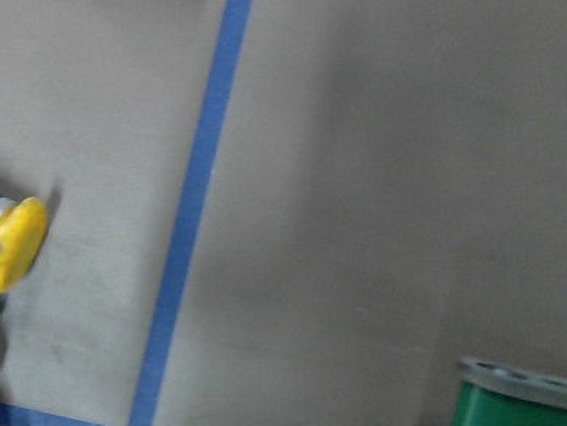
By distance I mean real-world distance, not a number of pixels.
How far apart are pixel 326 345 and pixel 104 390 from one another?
9.3cm

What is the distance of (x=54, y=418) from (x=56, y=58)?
14.6 cm

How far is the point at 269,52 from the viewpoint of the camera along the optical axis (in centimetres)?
26.9

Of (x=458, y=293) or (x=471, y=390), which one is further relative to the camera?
(x=458, y=293)

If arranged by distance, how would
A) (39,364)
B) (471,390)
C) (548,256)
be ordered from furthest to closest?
1. (548,256)
2. (39,364)
3. (471,390)

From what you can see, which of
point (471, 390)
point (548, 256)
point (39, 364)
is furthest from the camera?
point (548, 256)

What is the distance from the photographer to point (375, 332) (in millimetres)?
279

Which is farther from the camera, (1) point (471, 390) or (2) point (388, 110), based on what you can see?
(2) point (388, 110)

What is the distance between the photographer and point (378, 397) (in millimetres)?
280

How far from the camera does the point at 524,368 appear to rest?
0.286m

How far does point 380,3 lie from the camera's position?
273 mm

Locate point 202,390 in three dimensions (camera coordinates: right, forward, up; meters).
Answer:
(-0.033, 0.272, -0.073)

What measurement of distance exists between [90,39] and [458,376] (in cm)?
20.3

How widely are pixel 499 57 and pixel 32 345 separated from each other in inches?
8.79

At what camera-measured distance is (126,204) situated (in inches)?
10.43

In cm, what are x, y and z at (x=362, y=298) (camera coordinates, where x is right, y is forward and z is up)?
(3.2, 27.7, -3.5)

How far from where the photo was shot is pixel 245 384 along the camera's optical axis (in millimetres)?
273

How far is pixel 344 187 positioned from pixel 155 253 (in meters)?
0.081

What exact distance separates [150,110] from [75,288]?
7.8 centimetres

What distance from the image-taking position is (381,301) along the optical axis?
278 millimetres

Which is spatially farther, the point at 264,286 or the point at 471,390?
the point at 264,286

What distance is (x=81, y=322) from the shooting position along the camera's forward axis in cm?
26.5

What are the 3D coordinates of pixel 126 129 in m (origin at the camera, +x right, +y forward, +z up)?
(-0.063, 0.264, 0.034)
